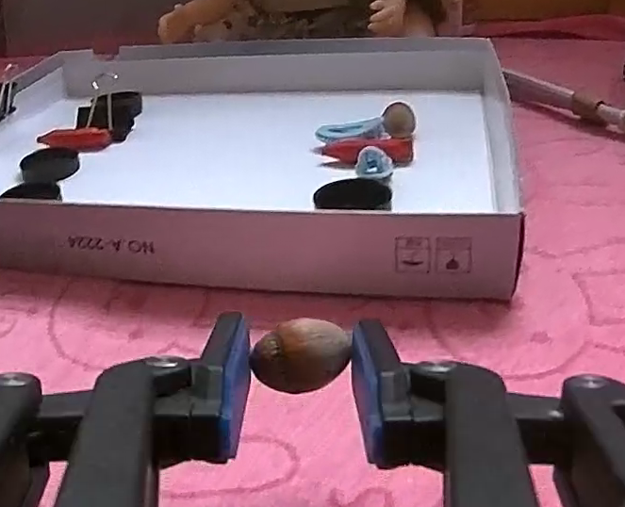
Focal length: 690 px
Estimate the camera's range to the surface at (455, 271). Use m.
Roughly 0.244 m
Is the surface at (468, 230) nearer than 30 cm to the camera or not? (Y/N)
Y
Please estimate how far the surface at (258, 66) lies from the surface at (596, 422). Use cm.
Roughly 40.3 cm
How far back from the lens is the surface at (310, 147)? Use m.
Roughly 0.376 m
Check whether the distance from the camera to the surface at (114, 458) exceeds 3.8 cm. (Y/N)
Y
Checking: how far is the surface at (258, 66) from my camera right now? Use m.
Roughly 0.450 m
